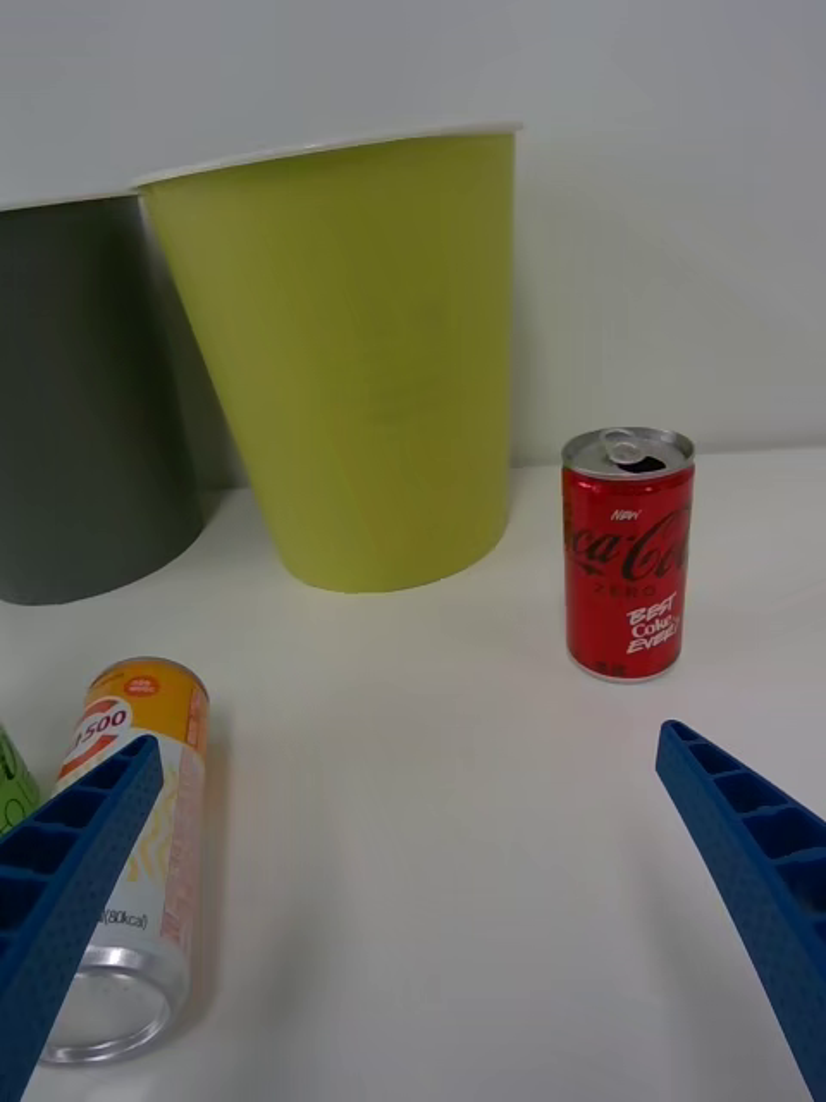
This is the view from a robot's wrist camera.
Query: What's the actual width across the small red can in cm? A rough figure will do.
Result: 5
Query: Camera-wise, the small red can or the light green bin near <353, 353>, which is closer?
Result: small red can
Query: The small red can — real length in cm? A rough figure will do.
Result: 11
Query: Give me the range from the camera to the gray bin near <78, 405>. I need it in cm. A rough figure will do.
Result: 39
